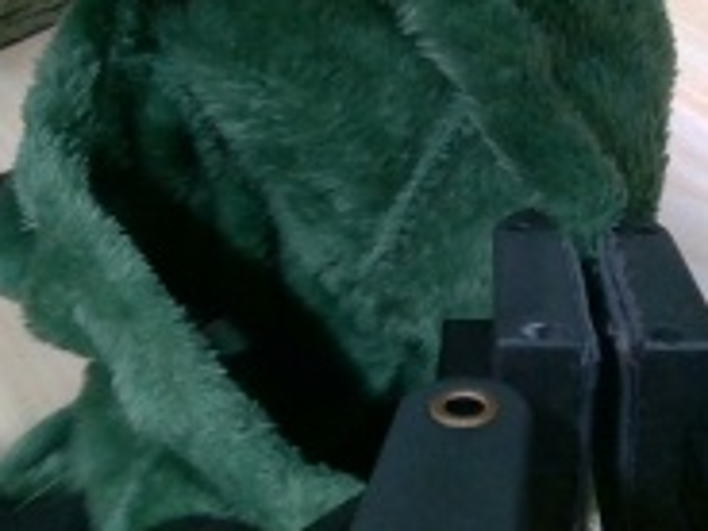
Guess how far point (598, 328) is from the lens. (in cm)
8.4cm
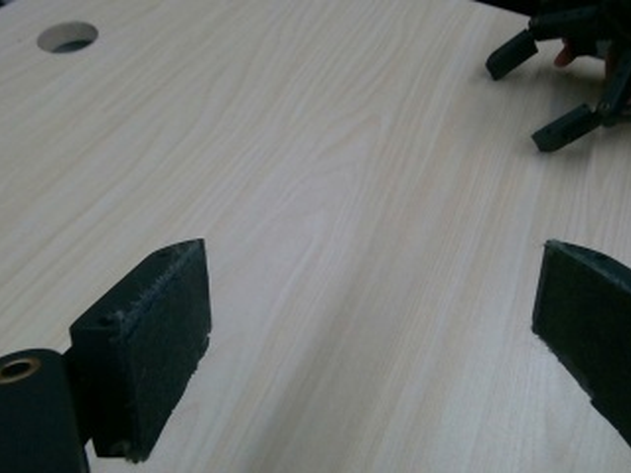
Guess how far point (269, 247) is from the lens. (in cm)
26.4cm
